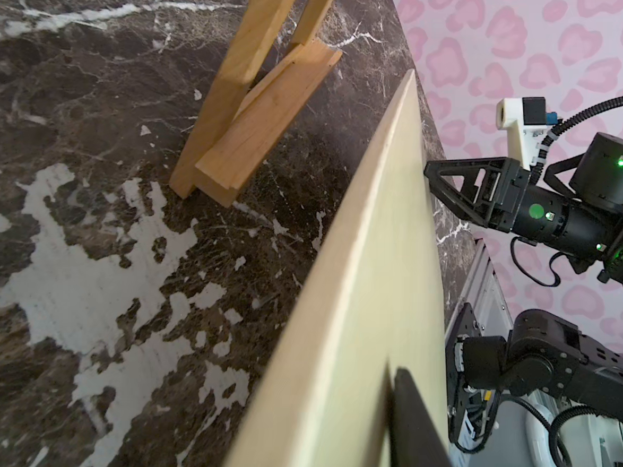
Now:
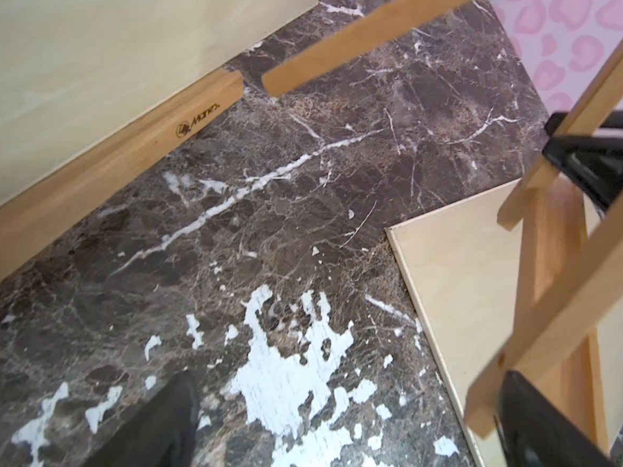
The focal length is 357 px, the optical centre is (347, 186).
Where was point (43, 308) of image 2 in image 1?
out of view
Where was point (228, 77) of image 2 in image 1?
out of view
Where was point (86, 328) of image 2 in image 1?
out of view
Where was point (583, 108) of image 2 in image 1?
moved
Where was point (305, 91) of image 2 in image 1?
out of view
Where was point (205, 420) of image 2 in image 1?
out of view
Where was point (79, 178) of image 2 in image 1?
out of view
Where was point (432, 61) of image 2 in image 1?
out of view
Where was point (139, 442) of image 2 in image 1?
on the gripper
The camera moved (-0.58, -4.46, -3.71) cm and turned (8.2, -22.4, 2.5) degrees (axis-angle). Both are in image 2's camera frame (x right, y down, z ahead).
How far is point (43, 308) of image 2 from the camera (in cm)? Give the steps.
In image 1: out of view, so can't triangulate
Depth by eye ≈ 19.5 cm
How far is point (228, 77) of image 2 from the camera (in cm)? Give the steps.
In image 1: out of view, so can't triangulate
Depth by eye ≈ 24.3 cm
